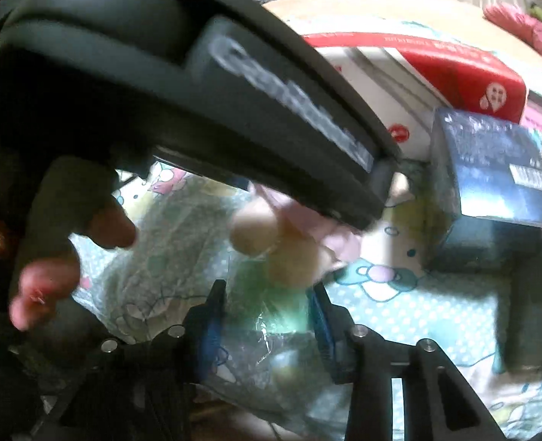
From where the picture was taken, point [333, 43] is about 114 mm away.
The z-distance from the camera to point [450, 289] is 103 mm.
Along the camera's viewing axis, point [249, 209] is 101 mm out.
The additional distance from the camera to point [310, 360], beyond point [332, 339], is 37 mm.
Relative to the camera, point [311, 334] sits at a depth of 116 mm.
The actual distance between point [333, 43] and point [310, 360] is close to 189 mm.
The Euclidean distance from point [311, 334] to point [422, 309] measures 64 mm.
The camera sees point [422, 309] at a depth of 102 mm.
